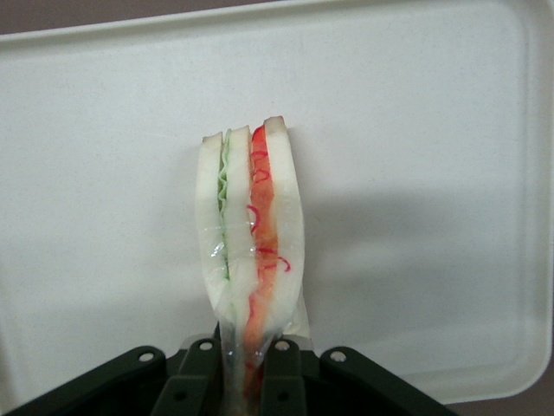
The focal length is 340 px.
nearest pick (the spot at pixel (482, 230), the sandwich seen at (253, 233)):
The sandwich seen at (253, 233)
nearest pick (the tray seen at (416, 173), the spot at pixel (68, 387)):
The spot at pixel (68, 387)
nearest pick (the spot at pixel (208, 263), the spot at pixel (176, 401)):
The spot at pixel (176, 401)
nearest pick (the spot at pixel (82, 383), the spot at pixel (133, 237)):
The spot at pixel (82, 383)
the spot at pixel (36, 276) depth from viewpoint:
22.3 centimeters
